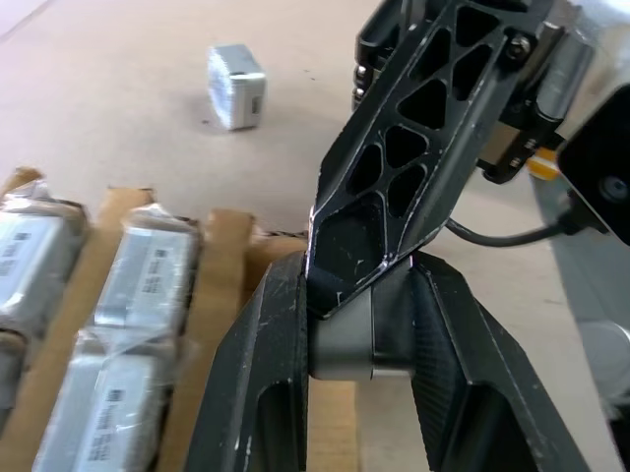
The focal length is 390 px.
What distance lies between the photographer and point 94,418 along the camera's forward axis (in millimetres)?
106

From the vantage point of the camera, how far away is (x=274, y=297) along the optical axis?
0.235 ft

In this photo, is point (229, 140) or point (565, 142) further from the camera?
point (229, 140)

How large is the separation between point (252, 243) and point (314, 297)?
0.292 ft

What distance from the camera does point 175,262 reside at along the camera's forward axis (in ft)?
0.455

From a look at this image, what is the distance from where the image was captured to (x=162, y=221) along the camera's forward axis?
0.149 meters

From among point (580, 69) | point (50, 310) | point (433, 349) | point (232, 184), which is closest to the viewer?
point (433, 349)

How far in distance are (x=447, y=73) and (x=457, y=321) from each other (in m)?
0.051

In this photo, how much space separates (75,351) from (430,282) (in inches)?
4.14

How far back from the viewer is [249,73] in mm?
227

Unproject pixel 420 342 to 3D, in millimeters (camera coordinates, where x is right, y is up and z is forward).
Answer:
(20, -20, 73)

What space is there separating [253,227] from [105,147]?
11.5 centimetres

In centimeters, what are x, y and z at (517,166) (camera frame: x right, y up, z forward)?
(6.8, 2.4, 13.0)

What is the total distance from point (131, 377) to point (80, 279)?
0.146 ft

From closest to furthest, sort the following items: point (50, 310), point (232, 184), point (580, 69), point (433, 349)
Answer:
point (433, 349) < point (580, 69) < point (50, 310) < point (232, 184)

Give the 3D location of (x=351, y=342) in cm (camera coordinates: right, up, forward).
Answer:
(0.7, -2.1, 7.6)

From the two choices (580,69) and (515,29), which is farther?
(580,69)

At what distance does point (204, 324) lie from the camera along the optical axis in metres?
0.138

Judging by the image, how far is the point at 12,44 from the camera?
9.97 inches

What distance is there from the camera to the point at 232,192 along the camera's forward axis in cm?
21.9

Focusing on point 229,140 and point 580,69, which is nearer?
point 580,69

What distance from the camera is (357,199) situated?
8.3cm
